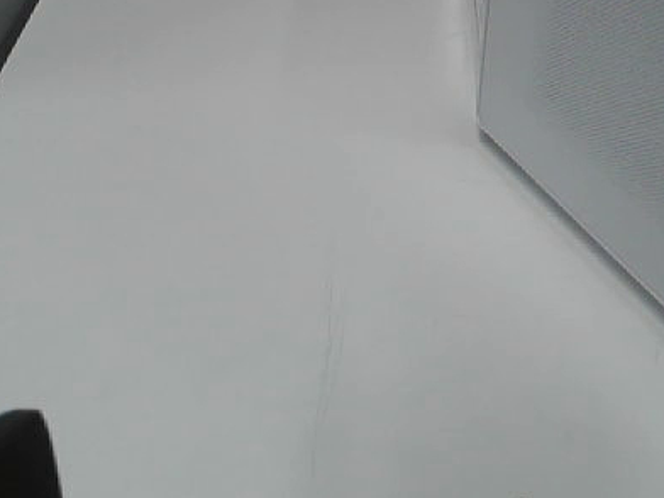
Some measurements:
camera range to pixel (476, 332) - 45.2 centimeters
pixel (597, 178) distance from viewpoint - 44.5 centimeters
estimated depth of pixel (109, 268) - 50.1 centimeters
